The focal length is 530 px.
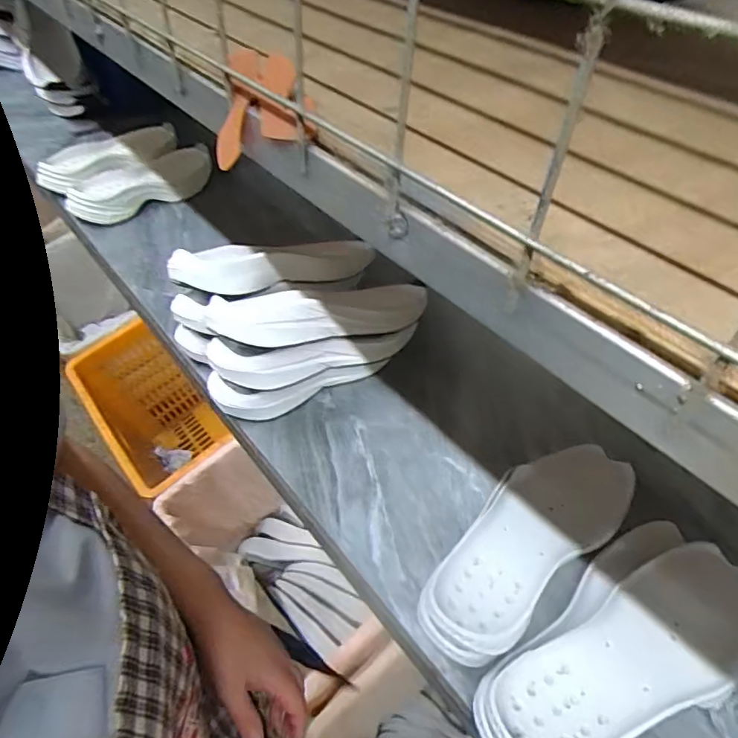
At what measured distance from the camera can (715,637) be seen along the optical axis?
441 millimetres

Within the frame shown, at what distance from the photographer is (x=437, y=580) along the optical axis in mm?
462

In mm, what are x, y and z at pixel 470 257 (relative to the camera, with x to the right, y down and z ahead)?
(39, -43, 206)

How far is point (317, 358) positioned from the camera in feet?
1.943

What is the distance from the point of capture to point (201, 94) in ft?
1.050

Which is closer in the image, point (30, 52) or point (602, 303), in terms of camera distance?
point (602, 303)

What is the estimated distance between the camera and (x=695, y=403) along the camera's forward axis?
0.158 meters

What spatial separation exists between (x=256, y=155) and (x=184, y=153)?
835 millimetres

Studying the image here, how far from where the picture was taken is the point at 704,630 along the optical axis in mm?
446

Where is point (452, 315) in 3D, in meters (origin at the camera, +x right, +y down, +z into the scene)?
(0.106, -0.068, 0.674)

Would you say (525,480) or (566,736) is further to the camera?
(525,480)

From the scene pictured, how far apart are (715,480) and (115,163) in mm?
1052

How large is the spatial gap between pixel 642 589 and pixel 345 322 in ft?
1.267

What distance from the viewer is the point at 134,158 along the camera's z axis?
1.004 meters

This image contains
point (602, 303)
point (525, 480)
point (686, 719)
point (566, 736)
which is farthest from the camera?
point (525, 480)

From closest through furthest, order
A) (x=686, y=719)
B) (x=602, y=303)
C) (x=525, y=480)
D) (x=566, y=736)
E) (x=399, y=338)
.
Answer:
1. (x=602, y=303)
2. (x=566, y=736)
3. (x=686, y=719)
4. (x=525, y=480)
5. (x=399, y=338)

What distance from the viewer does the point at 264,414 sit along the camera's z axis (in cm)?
61.1

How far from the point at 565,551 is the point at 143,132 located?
1075 mm

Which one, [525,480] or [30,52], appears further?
[30,52]

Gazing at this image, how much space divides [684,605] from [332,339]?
413mm

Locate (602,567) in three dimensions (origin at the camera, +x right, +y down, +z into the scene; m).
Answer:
(0.219, 0.185, 0.497)

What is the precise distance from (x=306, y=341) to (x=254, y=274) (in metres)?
0.118

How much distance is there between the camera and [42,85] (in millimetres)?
1059
